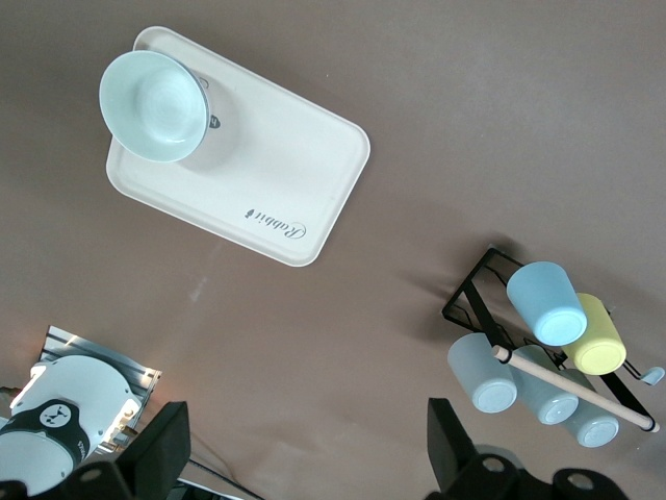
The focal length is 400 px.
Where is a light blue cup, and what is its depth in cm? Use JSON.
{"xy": [539, 291], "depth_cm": 46.5}
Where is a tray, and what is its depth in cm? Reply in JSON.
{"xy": [266, 182], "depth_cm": 54.4}
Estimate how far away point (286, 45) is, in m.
0.47
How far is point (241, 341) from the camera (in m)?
0.66
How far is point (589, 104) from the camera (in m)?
0.49
